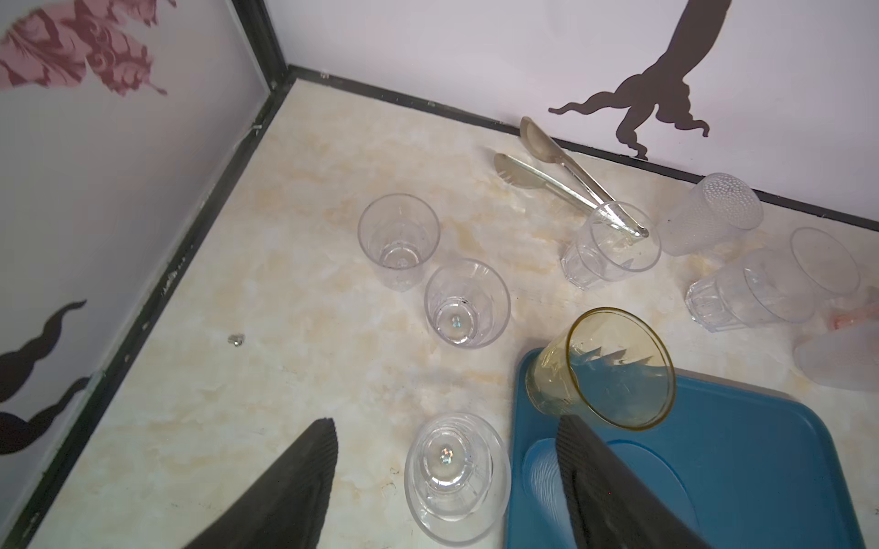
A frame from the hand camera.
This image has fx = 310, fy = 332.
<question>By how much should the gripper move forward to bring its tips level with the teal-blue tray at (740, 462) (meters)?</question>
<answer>0.146 m</answer>
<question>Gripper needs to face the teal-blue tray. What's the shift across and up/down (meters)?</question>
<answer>0.326 m to the right, 0.248 m down</answer>
